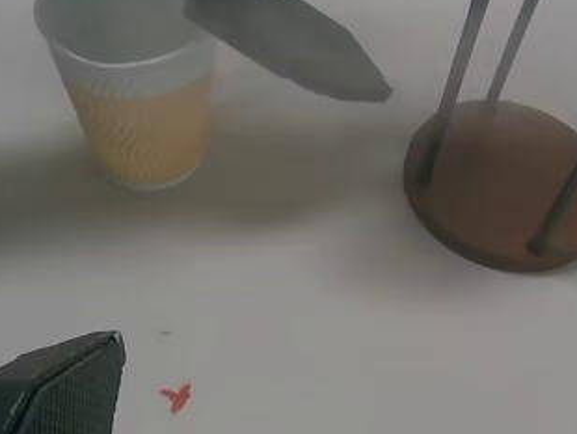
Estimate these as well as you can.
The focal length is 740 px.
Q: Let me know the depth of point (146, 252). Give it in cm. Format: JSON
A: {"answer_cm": 33.4}
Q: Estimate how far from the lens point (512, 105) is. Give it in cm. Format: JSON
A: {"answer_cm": 40.1}
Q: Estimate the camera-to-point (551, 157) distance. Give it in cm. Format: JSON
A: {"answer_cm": 38.3}
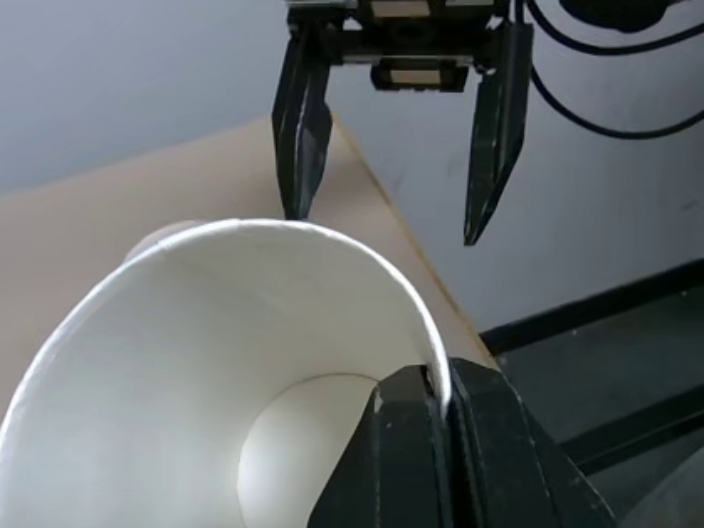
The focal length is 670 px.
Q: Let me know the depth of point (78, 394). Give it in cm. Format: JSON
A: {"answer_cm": 10.9}
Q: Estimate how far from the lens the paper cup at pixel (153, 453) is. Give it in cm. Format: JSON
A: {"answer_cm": 12.8}
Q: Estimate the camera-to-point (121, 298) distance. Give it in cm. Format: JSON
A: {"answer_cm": 10.9}
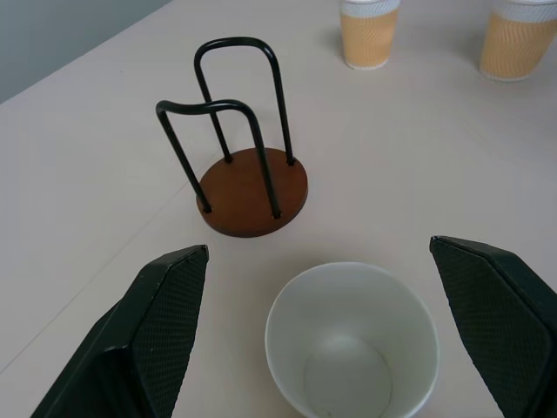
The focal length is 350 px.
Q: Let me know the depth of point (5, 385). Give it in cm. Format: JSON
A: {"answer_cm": 23.8}
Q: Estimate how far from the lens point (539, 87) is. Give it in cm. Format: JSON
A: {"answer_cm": 35.6}
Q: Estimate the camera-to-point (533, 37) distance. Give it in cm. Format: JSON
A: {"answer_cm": 31.9}
